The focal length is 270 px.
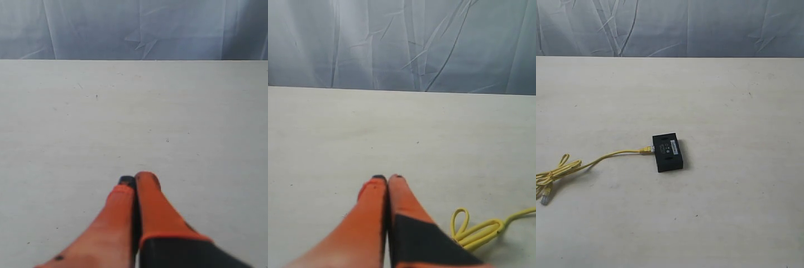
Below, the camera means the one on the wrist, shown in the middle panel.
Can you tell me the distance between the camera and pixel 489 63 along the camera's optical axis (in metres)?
0.81

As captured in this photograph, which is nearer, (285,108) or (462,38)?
(285,108)

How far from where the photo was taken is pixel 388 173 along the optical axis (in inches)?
16.62

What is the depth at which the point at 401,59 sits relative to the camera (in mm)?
797

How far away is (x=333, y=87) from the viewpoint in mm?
822

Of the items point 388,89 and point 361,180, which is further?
point 388,89

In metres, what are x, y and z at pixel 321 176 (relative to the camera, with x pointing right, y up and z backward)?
(-0.120, -0.063, -0.406)

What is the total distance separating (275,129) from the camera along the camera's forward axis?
50.6cm

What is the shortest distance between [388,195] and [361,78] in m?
0.75

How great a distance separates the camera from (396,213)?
0.09 meters

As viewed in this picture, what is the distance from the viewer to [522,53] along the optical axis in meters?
0.80

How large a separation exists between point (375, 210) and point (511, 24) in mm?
798

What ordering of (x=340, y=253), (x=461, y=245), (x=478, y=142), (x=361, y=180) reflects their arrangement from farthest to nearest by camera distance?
1. (x=478, y=142)
2. (x=361, y=180)
3. (x=461, y=245)
4. (x=340, y=253)

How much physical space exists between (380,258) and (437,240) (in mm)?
17

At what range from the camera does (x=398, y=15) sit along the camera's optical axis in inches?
28.85

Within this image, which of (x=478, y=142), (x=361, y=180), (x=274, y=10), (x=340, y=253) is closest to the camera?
(x=340, y=253)

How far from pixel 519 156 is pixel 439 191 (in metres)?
0.18

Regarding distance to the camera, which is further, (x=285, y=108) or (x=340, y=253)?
(x=285, y=108)

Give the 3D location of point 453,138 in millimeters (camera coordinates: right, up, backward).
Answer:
(95, -9, -519)

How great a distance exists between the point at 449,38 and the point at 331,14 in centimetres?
32.7

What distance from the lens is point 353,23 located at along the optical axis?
734 mm

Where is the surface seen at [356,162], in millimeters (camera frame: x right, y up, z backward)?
(-73, -45, -440)

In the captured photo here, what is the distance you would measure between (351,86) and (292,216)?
21.54 inches
